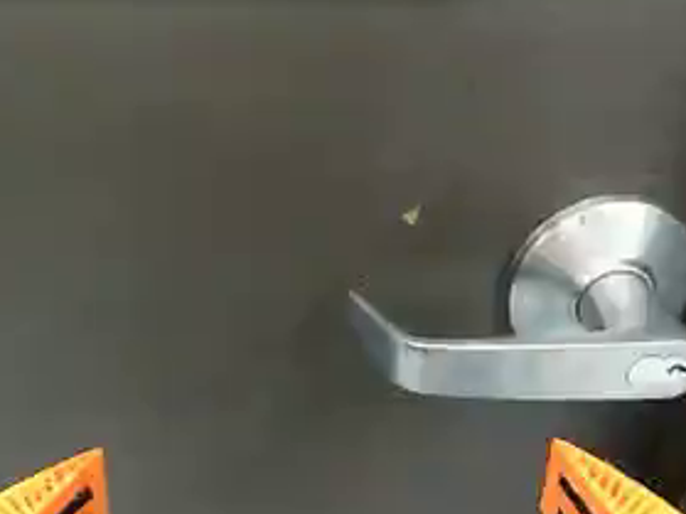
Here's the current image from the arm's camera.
<question>From where this photo was taken, how far away is pixel (473, 45) in millimeters? Roughly is fine.</question>
<answer>244mm</answer>
<question>What is the distance between the camera and pixel (57, 217) in millimeters? Roughly is fine.</question>
<answer>262mm</answer>
<question>How far is pixel (495, 367) from me, looking through this camera in millimeters? Roughly is fine.</question>
<answer>225mm</answer>
<question>For this photo, is pixel (232, 67) or pixel (507, 402) closer to the camera?</question>
<answer>Pixel (232, 67)</answer>
<question>What's the camera's distance to pixel (239, 79) in millimeters? Roughly is fine.</question>
<answer>244mm</answer>
<question>Is distance camera to pixel (370, 106) smaller than 430mm?</question>
<answer>Yes</answer>
